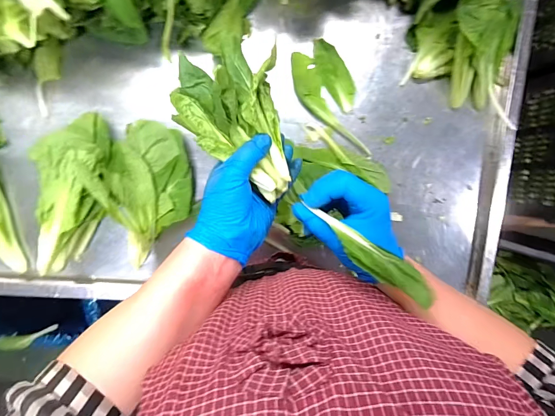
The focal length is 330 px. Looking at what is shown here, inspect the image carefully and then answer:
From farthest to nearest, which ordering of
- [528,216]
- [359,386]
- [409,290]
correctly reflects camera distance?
[528,216] → [409,290] → [359,386]

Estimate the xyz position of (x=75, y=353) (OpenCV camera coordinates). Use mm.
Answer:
(-167, 121, 283)

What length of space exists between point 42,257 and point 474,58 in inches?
25.36

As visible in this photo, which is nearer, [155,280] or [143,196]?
[155,280]

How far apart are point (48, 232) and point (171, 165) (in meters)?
0.179

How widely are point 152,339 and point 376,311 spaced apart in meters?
0.191

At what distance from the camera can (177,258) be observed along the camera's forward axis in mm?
319

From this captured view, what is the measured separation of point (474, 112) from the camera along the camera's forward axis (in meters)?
0.504

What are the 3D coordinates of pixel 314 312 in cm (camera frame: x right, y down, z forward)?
(3.2, 9.0, 28.3)

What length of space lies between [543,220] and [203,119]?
4.131 ft

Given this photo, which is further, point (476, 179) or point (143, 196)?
point (476, 179)

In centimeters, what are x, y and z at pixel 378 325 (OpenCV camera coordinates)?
(7.9, 9.1, 25.5)

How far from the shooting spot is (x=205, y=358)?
241mm

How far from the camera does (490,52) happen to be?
1.498 feet

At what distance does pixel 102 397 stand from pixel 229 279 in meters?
0.134

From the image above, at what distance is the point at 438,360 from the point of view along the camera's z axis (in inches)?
8.60

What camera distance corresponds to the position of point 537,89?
1086 mm

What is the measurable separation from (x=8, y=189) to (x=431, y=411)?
566mm

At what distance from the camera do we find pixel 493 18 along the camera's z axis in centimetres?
43.1

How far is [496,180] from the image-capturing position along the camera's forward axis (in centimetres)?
50.3

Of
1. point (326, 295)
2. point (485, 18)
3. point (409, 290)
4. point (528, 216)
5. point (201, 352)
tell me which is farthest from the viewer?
point (528, 216)

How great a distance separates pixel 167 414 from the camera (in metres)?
0.192

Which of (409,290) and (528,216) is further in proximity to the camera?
(528,216)
